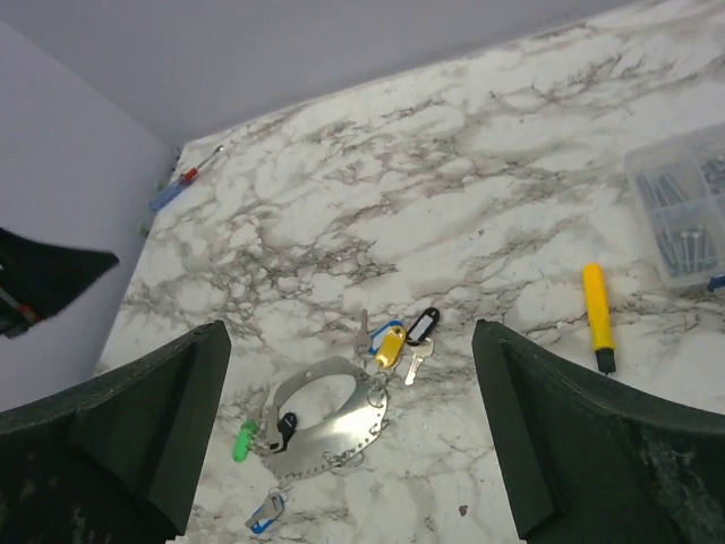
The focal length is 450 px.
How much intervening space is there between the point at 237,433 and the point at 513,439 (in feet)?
1.628

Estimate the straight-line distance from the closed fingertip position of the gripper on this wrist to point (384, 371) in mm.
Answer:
340

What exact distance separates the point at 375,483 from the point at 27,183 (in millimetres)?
740

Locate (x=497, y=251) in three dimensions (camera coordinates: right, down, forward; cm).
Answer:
(14.0, -2.6, 47.1)

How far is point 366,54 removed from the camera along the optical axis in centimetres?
66.8

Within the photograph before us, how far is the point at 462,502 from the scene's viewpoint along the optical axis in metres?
0.388

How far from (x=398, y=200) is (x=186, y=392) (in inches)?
18.90

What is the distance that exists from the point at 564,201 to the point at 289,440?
1.298 ft

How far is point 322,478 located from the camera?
46.2 cm

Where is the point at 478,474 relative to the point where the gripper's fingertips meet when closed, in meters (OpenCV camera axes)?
(0.105, 0.157, 0.242)

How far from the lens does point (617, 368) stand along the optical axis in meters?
0.371

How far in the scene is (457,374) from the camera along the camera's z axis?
43.8 cm

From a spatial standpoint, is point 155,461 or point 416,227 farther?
point 416,227

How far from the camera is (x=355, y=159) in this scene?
2.110 feet

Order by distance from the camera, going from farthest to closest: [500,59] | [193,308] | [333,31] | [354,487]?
[193,308] > [333,31] > [500,59] > [354,487]

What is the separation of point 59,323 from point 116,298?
10.7 cm

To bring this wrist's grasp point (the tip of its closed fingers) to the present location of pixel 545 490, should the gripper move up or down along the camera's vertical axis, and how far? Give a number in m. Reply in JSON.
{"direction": "down", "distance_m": 0.025}

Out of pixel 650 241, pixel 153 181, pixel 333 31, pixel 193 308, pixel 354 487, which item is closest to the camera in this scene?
pixel 650 241

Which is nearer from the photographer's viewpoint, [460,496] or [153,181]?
[460,496]

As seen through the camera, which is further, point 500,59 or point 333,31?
point 333,31

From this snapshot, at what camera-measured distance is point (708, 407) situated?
33.1cm

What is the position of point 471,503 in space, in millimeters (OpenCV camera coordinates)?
(92, 199, 384)

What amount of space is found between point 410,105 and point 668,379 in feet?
1.527

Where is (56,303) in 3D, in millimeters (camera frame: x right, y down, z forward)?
(-260, 23, 368)

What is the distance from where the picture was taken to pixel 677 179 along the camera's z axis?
37.2 centimetres

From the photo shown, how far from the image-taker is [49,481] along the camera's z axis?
0.066 m

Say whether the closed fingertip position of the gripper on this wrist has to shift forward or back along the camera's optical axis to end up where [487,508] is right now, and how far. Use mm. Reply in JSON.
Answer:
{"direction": "forward", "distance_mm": 227}
